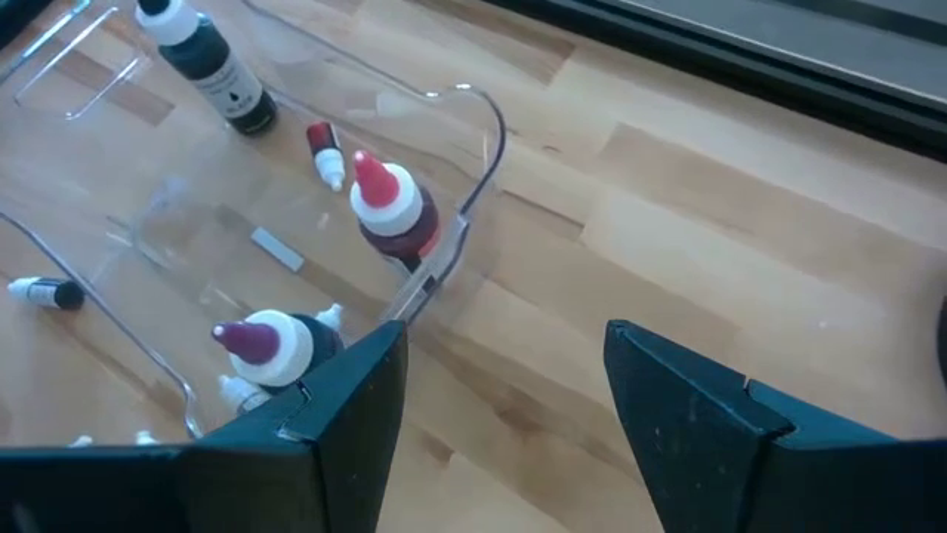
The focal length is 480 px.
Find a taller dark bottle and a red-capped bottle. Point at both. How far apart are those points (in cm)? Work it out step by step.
Taller dark bottle: at (196, 51), depth ≈ 27.5 cm
Red-capped bottle: at (392, 205), depth ≈ 18.5 cm
Gap in the image plane ≈ 16.3 cm
Depth gap = 27.5 - 18.5 = 9.0 cm
Distance = √(gap in the image plane² + depth gap²) = √(16.3² + 9.0²) = 18.6 cm
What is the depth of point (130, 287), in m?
0.313
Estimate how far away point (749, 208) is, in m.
0.275
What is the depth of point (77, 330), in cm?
30.7
